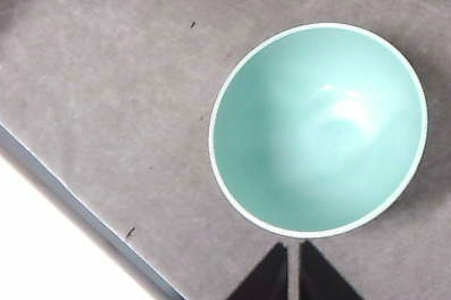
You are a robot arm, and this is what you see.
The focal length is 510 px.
**Width across the empty teal bowl, please.
[A] 4 cm [B] 12 cm [C] 7 cm [D] 22 cm**
[B] 12 cm

**Checking: how far is the empty teal bowl from my camera right now?
[A] 33 cm [B] 20 cm**
[A] 33 cm

